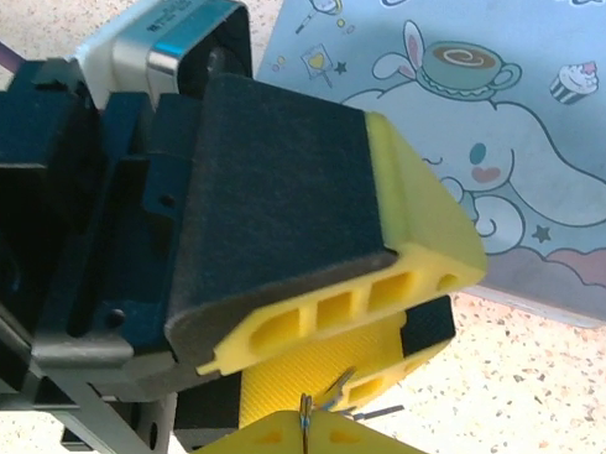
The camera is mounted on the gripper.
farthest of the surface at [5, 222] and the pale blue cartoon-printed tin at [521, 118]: The pale blue cartoon-printed tin at [521, 118]
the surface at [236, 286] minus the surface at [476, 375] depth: -15.6cm
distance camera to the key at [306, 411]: 8.7cm
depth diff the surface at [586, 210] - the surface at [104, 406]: 7.3cm
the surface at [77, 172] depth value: 8.4cm
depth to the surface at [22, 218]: 7.7cm
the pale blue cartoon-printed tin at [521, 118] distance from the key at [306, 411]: 13.8cm
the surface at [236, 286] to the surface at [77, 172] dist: 3.7cm
